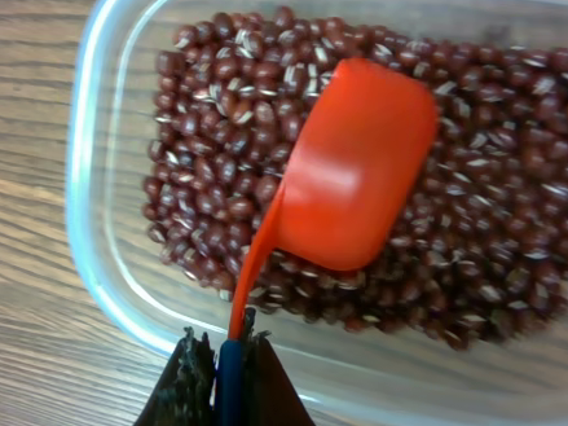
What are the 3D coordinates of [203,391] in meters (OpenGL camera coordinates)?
(-0.013, -0.029, -0.068)

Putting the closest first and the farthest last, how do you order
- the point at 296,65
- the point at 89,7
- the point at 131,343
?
1. the point at 296,65
2. the point at 89,7
3. the point at 131,343

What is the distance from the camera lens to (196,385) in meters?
0.07

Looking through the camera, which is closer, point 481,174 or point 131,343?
point 481,174

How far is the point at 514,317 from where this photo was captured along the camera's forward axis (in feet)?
0.44

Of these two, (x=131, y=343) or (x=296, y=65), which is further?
(x=131, y=343)

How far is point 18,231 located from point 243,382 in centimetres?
17.7

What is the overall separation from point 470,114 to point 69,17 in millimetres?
169

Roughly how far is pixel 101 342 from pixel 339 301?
130 mm

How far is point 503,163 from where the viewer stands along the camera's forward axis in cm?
13.8

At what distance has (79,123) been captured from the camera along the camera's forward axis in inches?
7.06

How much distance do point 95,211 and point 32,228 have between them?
0.130 ft

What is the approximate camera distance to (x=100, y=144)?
0.596 feet

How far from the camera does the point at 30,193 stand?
0.637 feet

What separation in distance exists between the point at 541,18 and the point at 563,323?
0.376ft

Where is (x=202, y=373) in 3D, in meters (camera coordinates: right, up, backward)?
(-0.014, -0.028, -0.072)

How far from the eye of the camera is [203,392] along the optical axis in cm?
6.8

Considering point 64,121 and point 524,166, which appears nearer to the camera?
point 524,166

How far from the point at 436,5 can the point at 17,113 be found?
0.19m

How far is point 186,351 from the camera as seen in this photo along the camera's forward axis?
0.253 ft

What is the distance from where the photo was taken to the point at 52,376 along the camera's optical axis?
211 millimetres

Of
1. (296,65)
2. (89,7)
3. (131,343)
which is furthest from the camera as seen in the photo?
(131,343)

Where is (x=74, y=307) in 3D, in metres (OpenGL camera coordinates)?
(-0.106, -0.048, -0.202)
